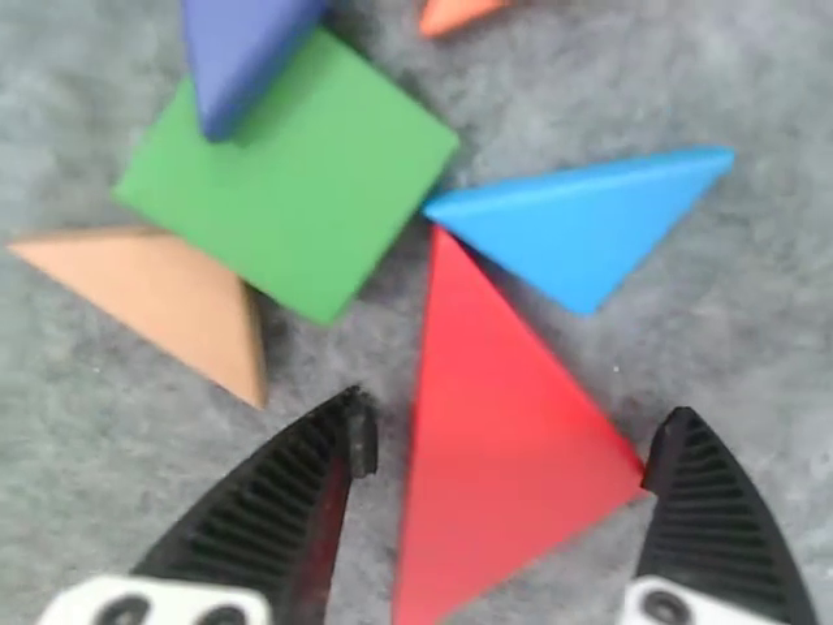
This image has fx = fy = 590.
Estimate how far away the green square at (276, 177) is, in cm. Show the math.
True size ≈ 3.4 cm
Edges: (220, 259), (360, 58)
Apparent size = √((360 − 220)² + (259 − 58)²) = 245 px
Depth = focal length × true size / apparent size = 590 × 3.4 / 245 = 8.2 cm
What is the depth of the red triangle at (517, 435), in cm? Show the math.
True size ≈ 4.0 cm
Edges: (414, 425), (632, 448)
Apparent size = √((632 − 414)² + (448 − 425)²) = 219 px
Depth = focal length × true size / apparent size = 590 × 4.0 / 219 = 10.8 cm
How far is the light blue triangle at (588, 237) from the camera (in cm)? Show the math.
True size ≈ 2.2 cm
Edges: (576, 170), (600, 303)
Apparent size = √((600 − 576)² + (303 − 170)²) = 135 px
Depth = focal length × true size / apparent size = 590 × 2.2 / 135 = 9.6 cm
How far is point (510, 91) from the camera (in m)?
0.090
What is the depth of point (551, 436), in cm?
10.6
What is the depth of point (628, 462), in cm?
11.0
